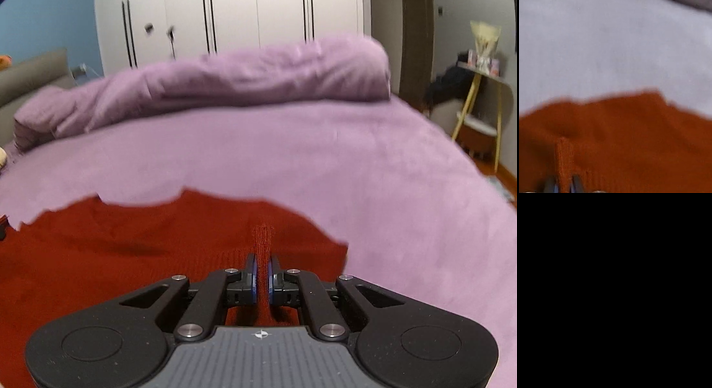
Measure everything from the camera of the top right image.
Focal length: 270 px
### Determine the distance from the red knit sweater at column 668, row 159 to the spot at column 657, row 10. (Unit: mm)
428 millimetres.

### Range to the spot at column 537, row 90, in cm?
26.1 centimetres.

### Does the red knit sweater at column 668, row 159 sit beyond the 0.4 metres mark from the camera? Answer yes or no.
No.

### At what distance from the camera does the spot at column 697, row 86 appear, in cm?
38.5 centimetres.

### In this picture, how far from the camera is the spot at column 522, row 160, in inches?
7.1 inches.

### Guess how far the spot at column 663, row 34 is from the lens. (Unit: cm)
47.7 centimetres.

